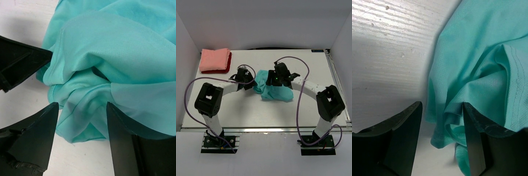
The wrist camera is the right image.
Prompt: What forward advance puts the fingertips level with the double-stitched hem @ [519, 73]? Answer in a sentence.
Response: The along-axis distance from the fingertips to the double-stitched hem @ [519, 73] works out to 2.7 cm.

Prompt: In which direction and by how much should the end effector translate sideways to align with the double-stitched hem @ [519, 73]? Answer in a sentence.
Response: The left-right offset of the double-stitched hem @ [519, 73] with respect to the end effector is 8.2 cm to the right.

